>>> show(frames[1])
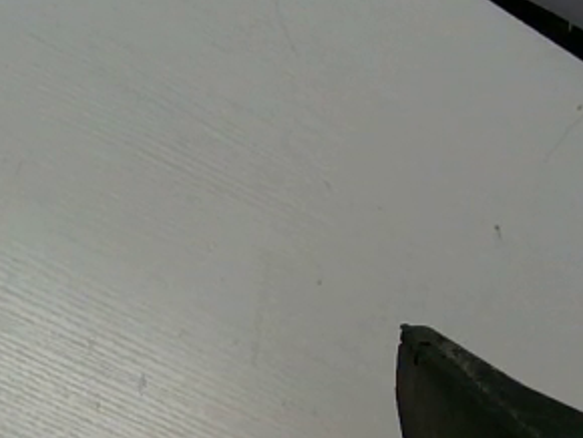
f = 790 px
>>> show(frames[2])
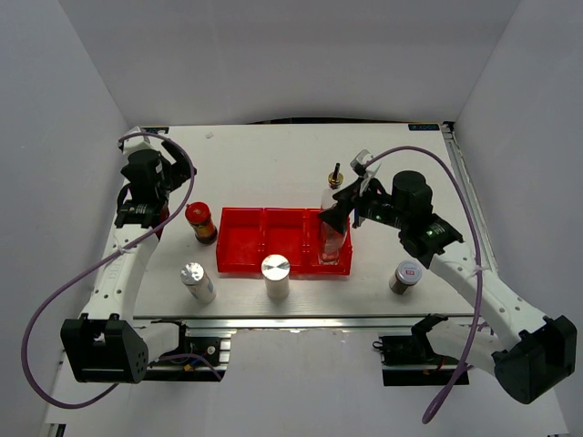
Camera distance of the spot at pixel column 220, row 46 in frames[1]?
Somewhere near 47.1 centimeters.
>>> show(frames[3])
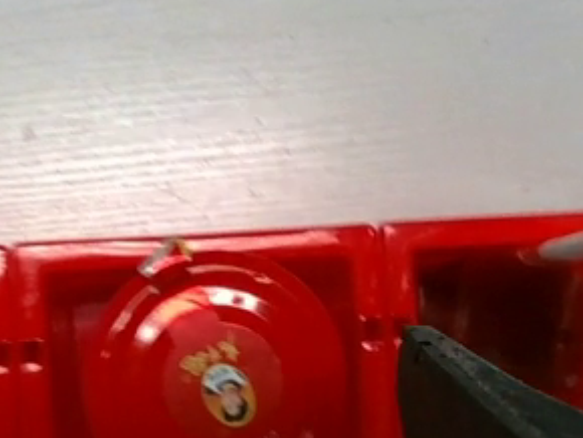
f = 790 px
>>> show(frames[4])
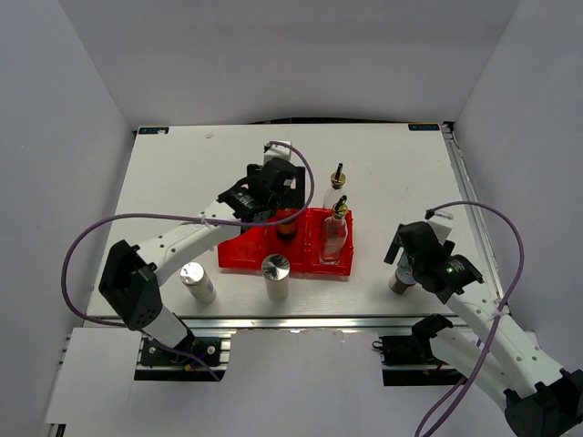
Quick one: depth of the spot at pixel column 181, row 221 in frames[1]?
Close to 42.6 centimeters.
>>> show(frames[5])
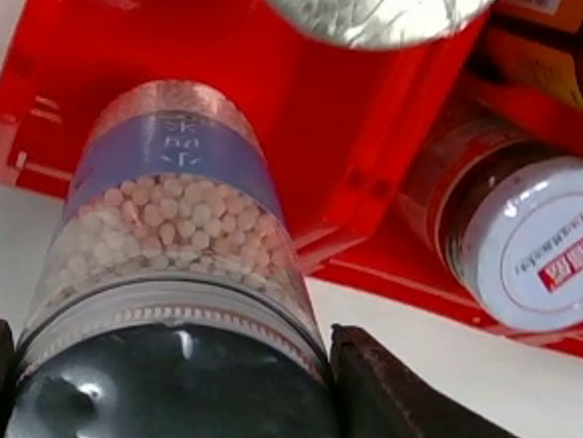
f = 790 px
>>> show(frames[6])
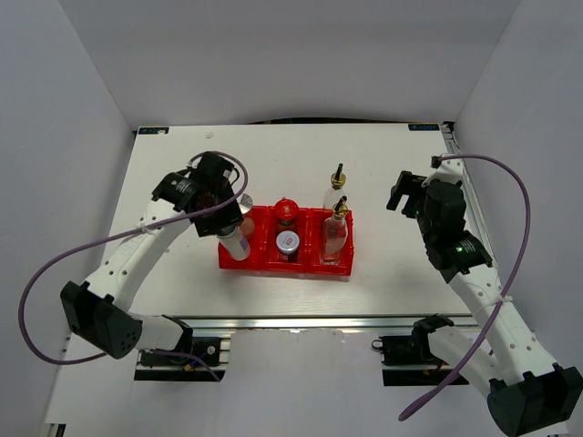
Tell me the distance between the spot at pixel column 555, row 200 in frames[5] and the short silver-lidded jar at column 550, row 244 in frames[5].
My estimate is 1.6 centimeters.
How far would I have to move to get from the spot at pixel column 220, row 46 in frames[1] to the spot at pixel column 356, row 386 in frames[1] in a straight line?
Estimated: 21.3 centimeters.
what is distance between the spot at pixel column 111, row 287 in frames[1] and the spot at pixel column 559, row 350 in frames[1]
I'd say 29.5 centimeters.
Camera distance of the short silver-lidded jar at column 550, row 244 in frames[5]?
Its depth is about 27.0 centimeters.
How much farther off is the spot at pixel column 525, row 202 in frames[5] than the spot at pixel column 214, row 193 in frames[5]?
9.8 centimeters behind.
